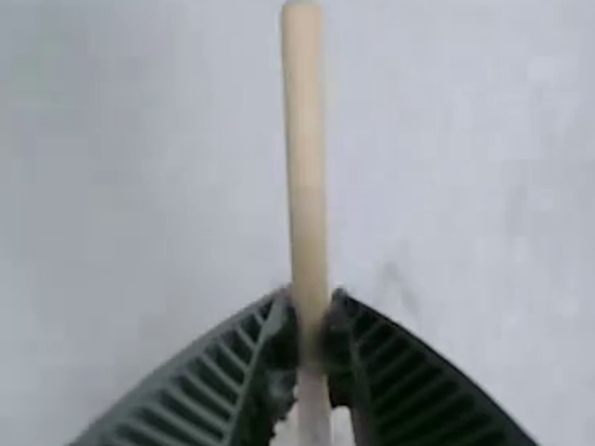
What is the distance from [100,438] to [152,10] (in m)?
0.232

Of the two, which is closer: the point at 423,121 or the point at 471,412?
the point at 471,412

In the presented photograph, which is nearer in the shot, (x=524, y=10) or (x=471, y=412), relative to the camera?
(x=471, y=412)

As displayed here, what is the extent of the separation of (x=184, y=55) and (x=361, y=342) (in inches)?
8.05

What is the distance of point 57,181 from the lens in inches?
12.59

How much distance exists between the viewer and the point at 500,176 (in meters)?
0.262

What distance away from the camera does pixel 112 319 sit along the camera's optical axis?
320mm

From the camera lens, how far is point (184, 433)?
0.315 ft

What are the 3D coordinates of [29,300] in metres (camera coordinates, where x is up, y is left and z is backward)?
(-0.034, 0.117, -0.331)

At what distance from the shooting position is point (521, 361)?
0.268 metres

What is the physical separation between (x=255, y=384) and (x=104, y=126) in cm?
22.4

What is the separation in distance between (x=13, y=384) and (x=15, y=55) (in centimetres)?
14.5

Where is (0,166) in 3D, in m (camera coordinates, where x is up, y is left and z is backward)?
(0.025, 0.129, -0.328)

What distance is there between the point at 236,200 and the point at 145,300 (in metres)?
0.060

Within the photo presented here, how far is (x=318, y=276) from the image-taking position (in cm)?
12.7

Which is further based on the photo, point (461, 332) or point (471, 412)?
point (461, 332)

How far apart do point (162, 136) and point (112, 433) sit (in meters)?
0.218

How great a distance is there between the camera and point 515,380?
0.885ft

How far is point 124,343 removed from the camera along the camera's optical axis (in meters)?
0.320

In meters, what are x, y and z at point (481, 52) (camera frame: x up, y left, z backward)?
(0.062, -0.066, -0.257)

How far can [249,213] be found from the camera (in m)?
0.295
